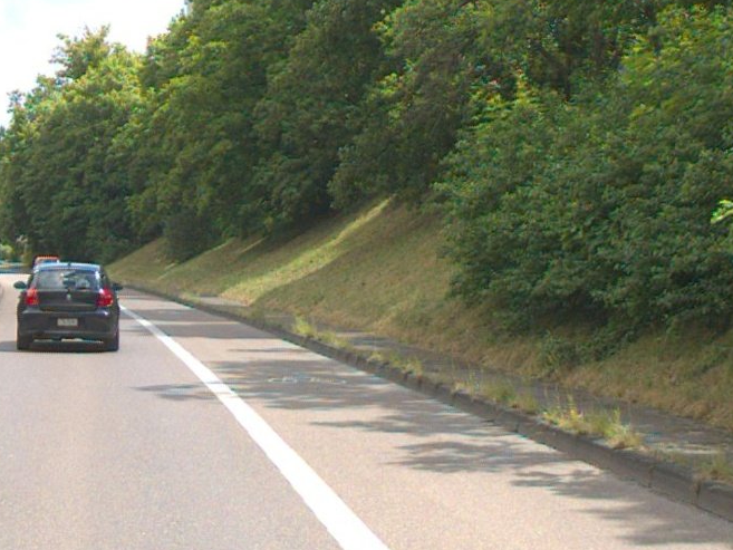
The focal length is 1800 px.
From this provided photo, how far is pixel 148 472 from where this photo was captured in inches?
514

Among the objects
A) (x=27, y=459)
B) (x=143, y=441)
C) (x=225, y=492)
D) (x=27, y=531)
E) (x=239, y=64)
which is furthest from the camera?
(x=239, y=64)

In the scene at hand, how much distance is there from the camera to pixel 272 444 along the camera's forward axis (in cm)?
1516

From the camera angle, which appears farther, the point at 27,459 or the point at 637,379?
the point at 637,379

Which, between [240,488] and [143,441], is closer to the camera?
[240,488]

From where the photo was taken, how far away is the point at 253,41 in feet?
259

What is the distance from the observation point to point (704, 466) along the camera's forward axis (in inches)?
479

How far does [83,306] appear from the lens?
2867 cm

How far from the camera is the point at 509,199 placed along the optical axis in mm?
24667

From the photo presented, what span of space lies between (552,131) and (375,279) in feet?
58.4

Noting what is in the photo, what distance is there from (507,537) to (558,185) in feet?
42.6

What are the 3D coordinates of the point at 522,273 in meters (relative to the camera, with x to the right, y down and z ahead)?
(2.00, -0.01, 23.69)

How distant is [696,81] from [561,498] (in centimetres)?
1136

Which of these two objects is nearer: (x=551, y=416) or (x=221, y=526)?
(x=221, y=526)

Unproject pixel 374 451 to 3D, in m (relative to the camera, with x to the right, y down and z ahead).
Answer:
(0.06, 1.37, 14.78)

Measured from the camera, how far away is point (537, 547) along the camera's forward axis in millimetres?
10079

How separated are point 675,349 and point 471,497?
7651mm

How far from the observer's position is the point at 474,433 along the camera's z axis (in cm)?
1646

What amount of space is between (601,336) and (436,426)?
465 centimetres

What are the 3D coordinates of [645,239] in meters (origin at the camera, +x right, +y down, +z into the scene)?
(2.98, -0.37, 19.85)

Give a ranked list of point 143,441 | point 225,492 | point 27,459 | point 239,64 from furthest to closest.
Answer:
1. point 239,64
2. point 143,441
3. point 27,459
4. point 225,492

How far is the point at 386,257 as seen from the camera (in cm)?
4734

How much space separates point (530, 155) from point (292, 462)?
1106cm
